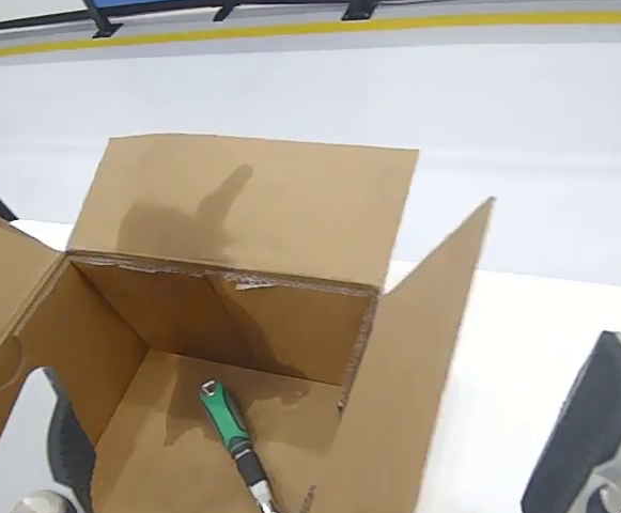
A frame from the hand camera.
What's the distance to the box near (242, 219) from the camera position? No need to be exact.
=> 0.42 m
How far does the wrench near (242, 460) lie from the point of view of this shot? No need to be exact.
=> 0.44 m
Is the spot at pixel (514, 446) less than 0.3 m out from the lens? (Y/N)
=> N
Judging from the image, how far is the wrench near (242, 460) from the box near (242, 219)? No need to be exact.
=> 0.21 m
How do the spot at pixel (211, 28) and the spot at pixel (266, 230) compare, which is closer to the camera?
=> the spot at pixel (266, 230)
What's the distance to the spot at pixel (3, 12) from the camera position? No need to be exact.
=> 2.96 m
